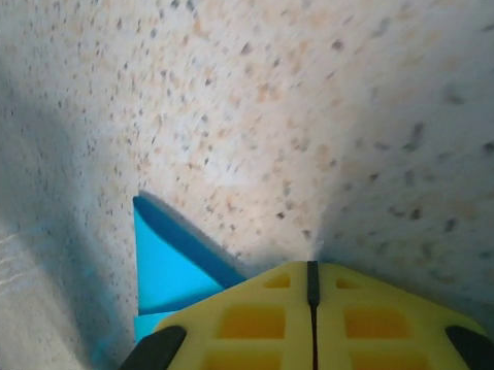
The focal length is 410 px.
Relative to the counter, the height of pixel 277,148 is 0.0cm.
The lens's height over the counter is 6.5cm.
